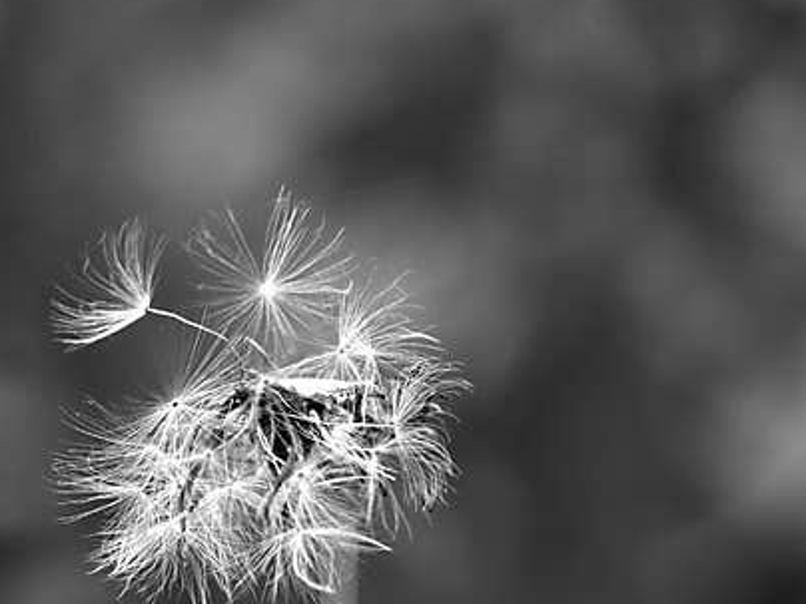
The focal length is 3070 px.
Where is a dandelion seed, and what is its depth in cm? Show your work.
Position in the image: (272, 272)
Edge pixels: (196, 262), (350, 274)
Apparent size = √((350 - 196)² + (274 - 262)²) = 154 px
Real size ≈ 1.5 cm
Depth = focal length × real size / apparent size = 3070 × 1.5 / 154 = 29.9 cm
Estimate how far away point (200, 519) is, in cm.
23.5
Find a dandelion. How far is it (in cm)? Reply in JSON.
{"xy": [262, 437], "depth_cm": 22.8}
